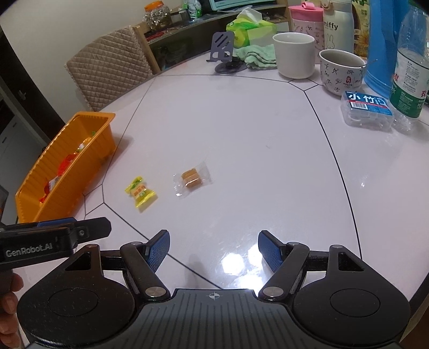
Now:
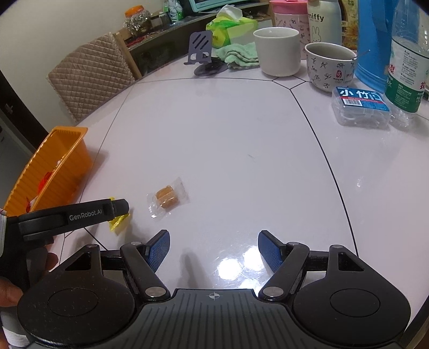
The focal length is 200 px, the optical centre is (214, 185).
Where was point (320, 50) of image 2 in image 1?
[332, 56]
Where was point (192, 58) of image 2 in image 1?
[214, 56]
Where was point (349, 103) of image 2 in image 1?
[356, 106]
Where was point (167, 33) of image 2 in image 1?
[186, 30]
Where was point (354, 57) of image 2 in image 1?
[363, 65]
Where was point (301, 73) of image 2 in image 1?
[314, 77]
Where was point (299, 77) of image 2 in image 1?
[313, 80]
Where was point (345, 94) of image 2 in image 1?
[353, 98]
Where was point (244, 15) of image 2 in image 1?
[263, 18]
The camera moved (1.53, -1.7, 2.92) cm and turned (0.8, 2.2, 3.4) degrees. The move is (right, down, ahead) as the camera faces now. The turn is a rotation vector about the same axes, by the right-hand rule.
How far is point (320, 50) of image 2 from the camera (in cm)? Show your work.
Match in image 1: (332, 56)
Lens distortion: too large to triangulate
Estimated depth: about 25.2 cm
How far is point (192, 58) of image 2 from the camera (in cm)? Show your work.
Match in image 1: (214, 56)
Lens distortion: too large to triangulate
Estimated depth: about 37.3 cm
